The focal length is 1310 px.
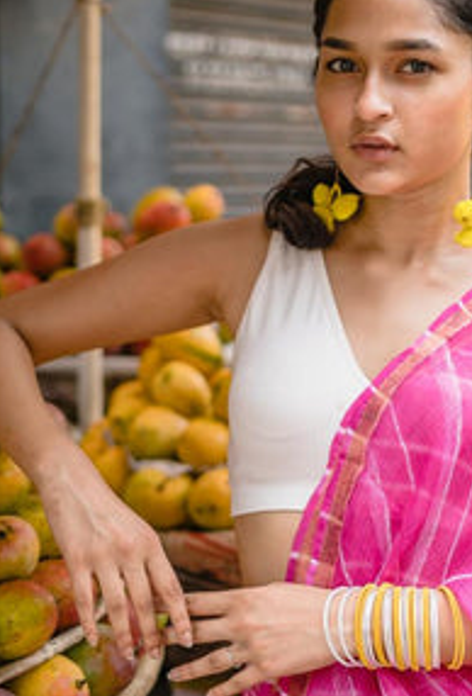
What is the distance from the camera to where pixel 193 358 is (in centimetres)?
324

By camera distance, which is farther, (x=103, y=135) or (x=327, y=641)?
(x=103, y=135)

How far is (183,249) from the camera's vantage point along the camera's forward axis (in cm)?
196

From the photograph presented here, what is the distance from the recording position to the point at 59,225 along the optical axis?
4158mm

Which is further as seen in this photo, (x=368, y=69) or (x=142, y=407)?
(x=142, y=407)

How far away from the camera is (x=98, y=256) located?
3328mm

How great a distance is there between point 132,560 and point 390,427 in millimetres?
379

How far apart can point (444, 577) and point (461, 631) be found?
9 cm

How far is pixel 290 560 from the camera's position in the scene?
1783 millimetres

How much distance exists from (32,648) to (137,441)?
99 cm

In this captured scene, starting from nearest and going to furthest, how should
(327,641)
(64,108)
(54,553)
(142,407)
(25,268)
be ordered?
(327,641) < (54,553) < (142,407) < (25,268) < (64,108)

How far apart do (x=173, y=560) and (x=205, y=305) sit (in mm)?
895

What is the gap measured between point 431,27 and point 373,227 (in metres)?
0.30

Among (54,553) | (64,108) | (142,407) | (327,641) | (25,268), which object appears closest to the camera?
(327,641)

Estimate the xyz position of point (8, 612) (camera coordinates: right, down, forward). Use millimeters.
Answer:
(-349, 405, 2015)

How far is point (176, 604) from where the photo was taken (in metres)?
1.68

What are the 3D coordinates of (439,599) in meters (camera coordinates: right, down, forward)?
(0.26, 0.33, 1.67)

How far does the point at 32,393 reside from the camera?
6.16 ft

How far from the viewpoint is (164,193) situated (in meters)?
4.00

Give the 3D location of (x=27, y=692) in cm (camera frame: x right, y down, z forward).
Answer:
(-32, 52, 198)

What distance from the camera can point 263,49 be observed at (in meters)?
6.77

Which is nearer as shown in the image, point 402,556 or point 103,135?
point 402,556
